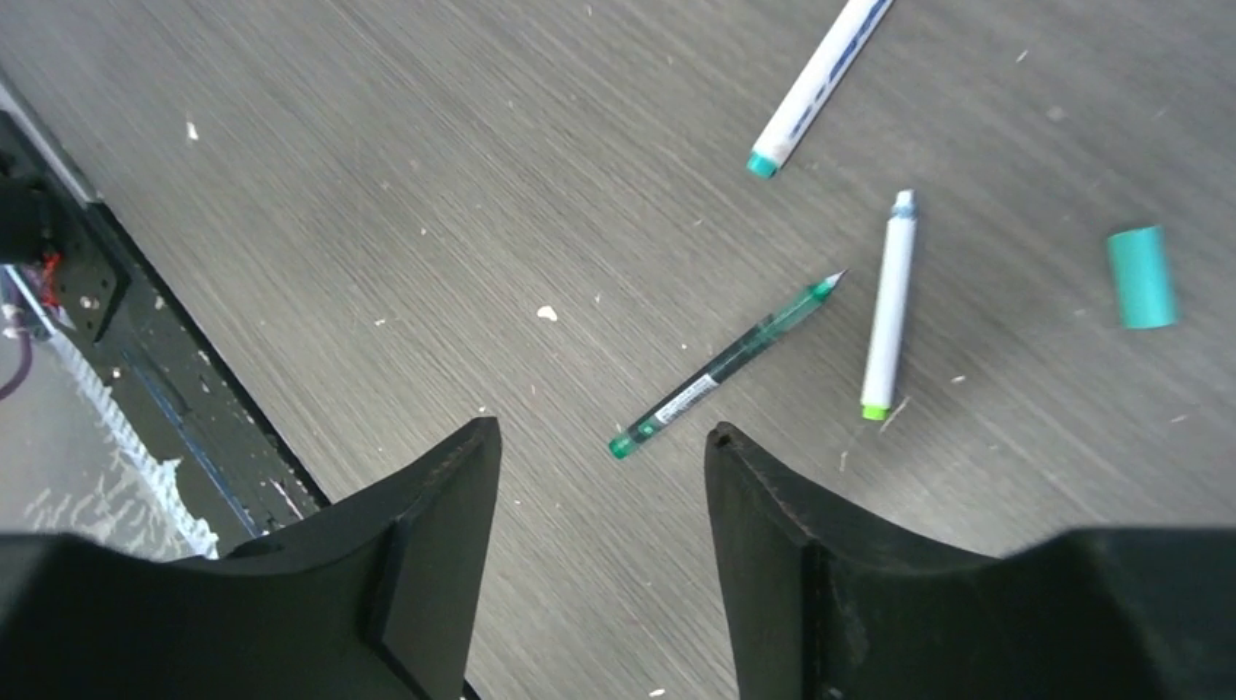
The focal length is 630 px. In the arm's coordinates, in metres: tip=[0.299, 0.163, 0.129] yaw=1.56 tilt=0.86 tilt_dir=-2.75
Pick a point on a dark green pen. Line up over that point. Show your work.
Dark green pen: pixel (726, 368)
Spot straight below the gripper: (719, 376)
Offset right in the picture ≈ 0.002 m
Offset up in the picture ≈ 0.004 m
Picture right, in the arm's axes = (cos(yaw), sin(yaw)) = (cos(1.56), sin(1.56)) = (0.011, 1.000)
Picture up, in the arm's axes = (-sin(yaw), cos(yaw)) = (-1.000, 0.011)
Move = offset right · picture right + offset up · picture up = 0.002 · (0.011, 1.000) + 0.004 · (-1.000, 0.011) = (-0.004, 0.002) m
Goal = tip + move = (0.299, 0.163) + (-0.004, 0.002) = (0.295, 0.165) m
Length of the move = √((-0.004)² + 0.002²) = 0.004 m
Lined up before moving (within 0.02 m)? 0.004 < 0.02, so yes
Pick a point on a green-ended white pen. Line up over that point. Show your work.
Green-ended white pen: pixel (886, 306)
Spot straight below the gripper: (719, 376)
Offset right in the picture ≈ 0.060 m
Offset up in the picture ≈ 0.029 m
Picture right, in the arm's axes = (cos(yaw), sin(yaw)) = (cos(1.56), sin(1.56)) = (0.011, 1.000)
Picture up, in the arm's axes = (-sin(yaw), cos(yaw)) = (-1.000, 0.011)
Move = offset right · picture right + offset up · picture up = 0.060 · (0.011, 1.000) + 0.029 · (-1.000, 0.011) = (-0.028, 0.060) m
Goal = tip + move = (0.299, 0.163) + (-0.028, 0.060) = (0.271, 0.223) m
Length of the move = √((-0.028)² + 0.060²) = 0.066 m
Lined up before moving (within 0.02 m)? 0.066 ≥ 0.02, so no
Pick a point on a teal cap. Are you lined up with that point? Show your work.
Teal cap: pixel (1139, 277)
Spot straight below the gripper: (719, 376)
Offset right in the picture ≈ 0.131 m
Offset up in the picture ≈ 0.038 m
Picture right, in the arm's axes = (cos(yaw), sin(yaw)) = (cos(1.56), sin(1.56)) = (0.011, 1.000)
Picture up, in the arm's axes = (-sin(yaw), cos(yaw)) = (-1.000, 0.011)
Move = offset right · picture right + offset up · picture up = 0.131 · (0.011, 1.000) + 0.038 · (-1.000, 0.011) = (-0.037, 0.131) m
Goal = tip + move = (0.299, 0.163) + (-0.037, 0.131) = (0.262, 0.294) m
Length of the move = √((-0.037)² + 0.131²) = 0.136 m
Lined up (within 0.02 m)? 0.136 ≥ 0.02, so no
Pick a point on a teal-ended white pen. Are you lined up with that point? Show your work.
Teal-ended white pen: pixel (816, 80)
Spot straight below the gripper: (719, 376)
Offset right in the picture ≈ 0.034 m
Offset up in the picture ≈ 0.109 m
Picture right, in the arm's axes = (cos(yaw), sin(yaw)) = (cos(1.56), sin(1.56)) = (0.011, 1.000)
Picture up, in the arm's axes = (-sin(yaw), cos(yaw)) = (-1.000, 0.011)
Move = offset right · picture right + offset up · picture up = 0.034 · (0.011, 1.000) + 0.109 · (-1.000, 0.011) = (-0.109, 0.035) m
Goal = tip + move = (0.299, 0.163) + (-0.109, 0.035) = (0.190, 0.198) m
Length of the move = √((-0.109)² + 0.035²) = 0.114 m
Lined up (within 0.02 m)? 0.114 ≥ 0.02, so no
